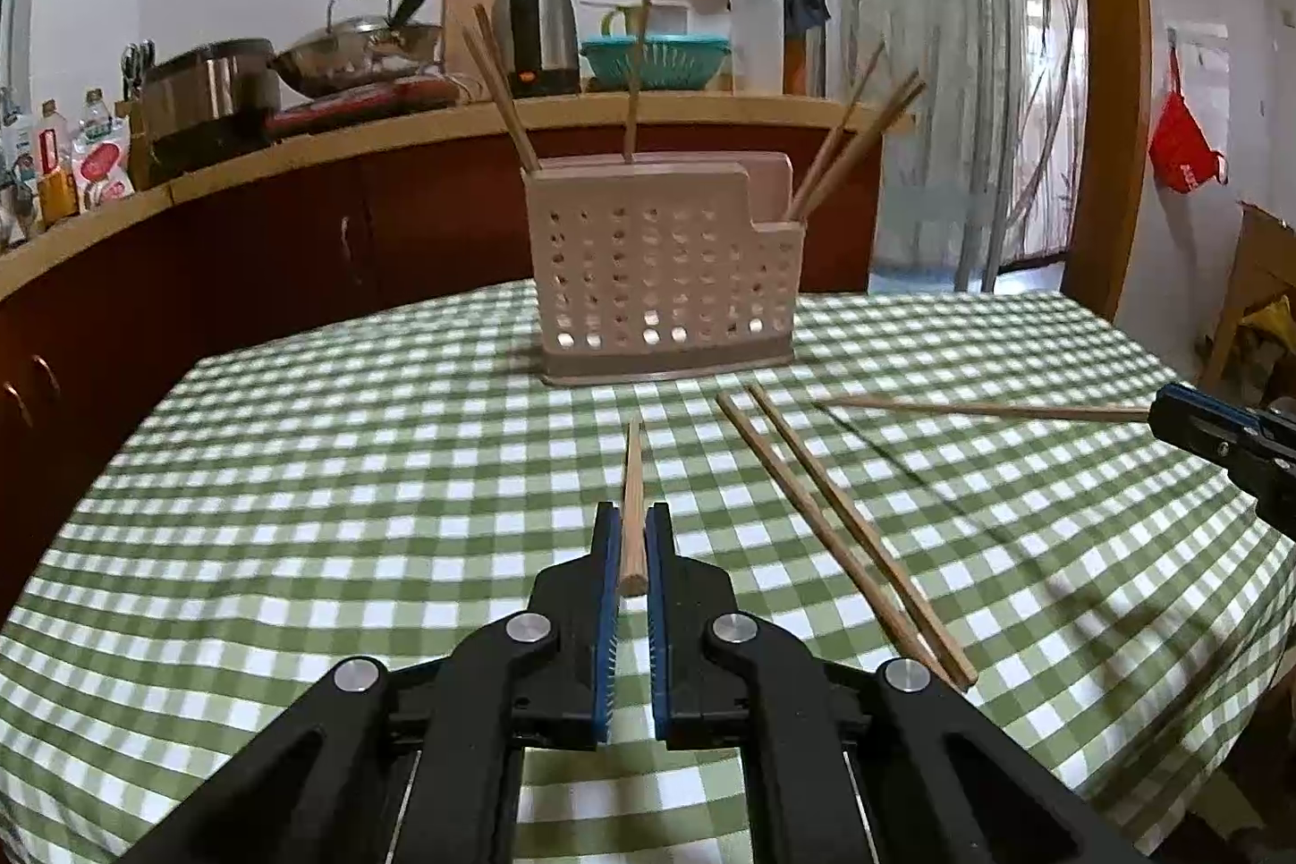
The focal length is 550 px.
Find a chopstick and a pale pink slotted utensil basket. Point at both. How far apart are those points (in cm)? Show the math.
Chopstick: pixel (865, 532), depth ≈ 24.2 cm
Pale pink slotted utensil basket: pixel (666, 261), depth ≈ 34.1 cm
Offset across the image ≈ 17.4 cm
Depth offset = 34.1 − 24.2 = 9.9 cm
Total distance = √(offset across the image² + depth offset²) = √(17.4² + 9.9²) = 20.0 cm
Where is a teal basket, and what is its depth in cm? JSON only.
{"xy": [676, 60], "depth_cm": 86.1}
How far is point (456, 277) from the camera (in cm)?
73.9
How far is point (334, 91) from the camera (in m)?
0.741
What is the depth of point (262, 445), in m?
0.321
